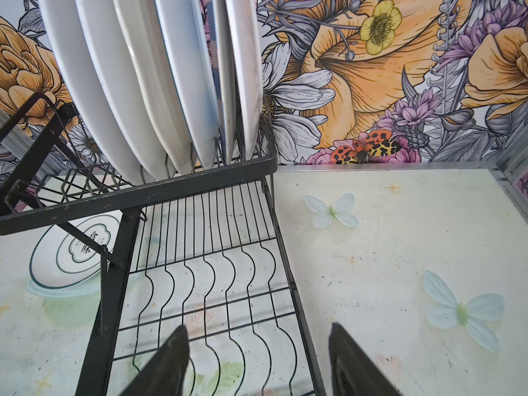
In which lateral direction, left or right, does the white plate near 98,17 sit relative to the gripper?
left
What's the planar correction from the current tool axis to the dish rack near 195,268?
left 11.0 cm, down 18.2 cm
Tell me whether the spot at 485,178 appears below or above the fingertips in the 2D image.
above
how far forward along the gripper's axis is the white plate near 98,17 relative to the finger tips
10.2 cm
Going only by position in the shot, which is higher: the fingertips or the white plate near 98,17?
the white plate near 98,17
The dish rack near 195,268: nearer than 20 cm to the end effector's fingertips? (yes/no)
no
